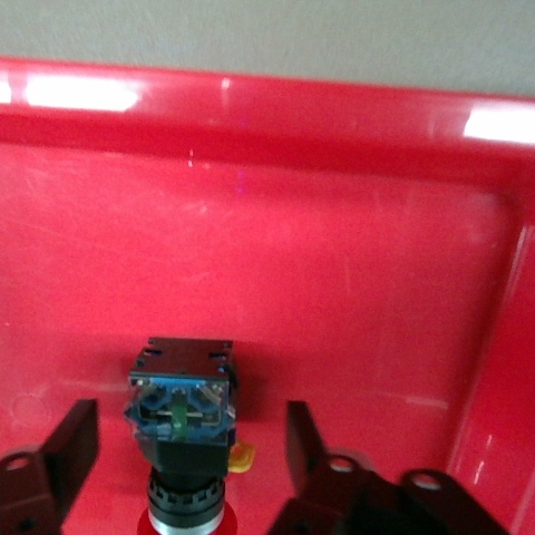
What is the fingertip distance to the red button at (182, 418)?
The gap is 1.1 inches.
